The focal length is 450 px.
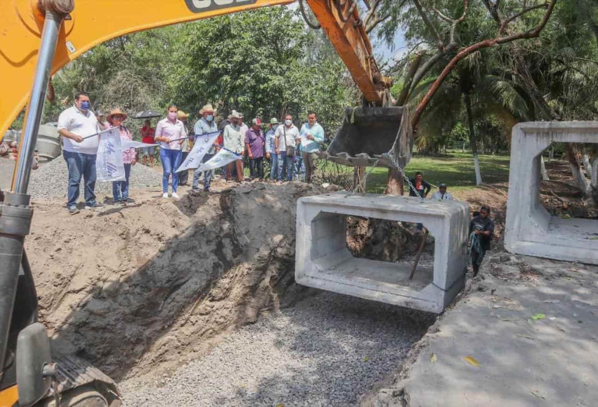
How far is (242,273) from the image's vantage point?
6730mm

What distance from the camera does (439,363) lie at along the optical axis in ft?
10.0

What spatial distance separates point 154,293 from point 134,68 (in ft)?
63.0

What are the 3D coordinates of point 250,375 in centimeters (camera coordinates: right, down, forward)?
(-58, 203, 532)

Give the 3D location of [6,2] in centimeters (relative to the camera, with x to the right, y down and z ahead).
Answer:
(-166, -114, 256)

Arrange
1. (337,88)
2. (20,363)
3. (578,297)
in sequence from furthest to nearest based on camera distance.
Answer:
(337,88) > (578,297) > (20,363)

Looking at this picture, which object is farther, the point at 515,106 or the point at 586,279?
the point at 515,106

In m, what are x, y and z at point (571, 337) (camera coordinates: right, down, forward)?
(2.07, 1.02, 3.42)

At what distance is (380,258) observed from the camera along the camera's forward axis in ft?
30.3

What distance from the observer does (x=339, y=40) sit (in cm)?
526

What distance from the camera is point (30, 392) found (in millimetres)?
2133

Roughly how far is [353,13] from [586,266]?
13.0ft

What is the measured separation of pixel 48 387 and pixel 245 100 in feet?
41.4

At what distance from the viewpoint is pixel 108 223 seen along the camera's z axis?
596 cm

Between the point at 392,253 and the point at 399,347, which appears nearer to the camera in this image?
the point at 399,347

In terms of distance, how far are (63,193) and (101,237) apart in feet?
17.3

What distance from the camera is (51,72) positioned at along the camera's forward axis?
2.59 meters

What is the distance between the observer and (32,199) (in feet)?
27.1

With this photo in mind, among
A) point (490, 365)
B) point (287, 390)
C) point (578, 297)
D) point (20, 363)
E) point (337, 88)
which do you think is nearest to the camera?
point (20, 363)

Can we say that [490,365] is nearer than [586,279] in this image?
Yes

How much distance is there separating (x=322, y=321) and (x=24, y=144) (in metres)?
5.23

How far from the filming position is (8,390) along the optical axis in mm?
2607

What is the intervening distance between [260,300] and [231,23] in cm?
1033
